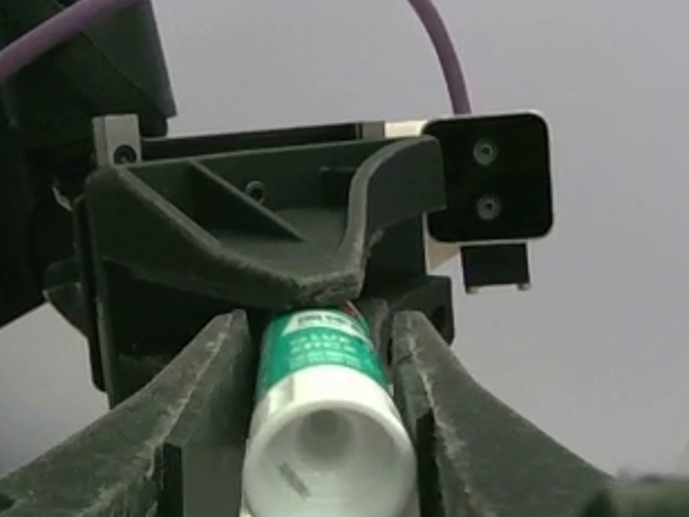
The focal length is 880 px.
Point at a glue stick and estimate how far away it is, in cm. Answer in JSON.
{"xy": [332, 471], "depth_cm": 10.6}
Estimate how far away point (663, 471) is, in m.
0.890
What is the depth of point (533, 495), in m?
0.074
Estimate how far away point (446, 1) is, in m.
0.696
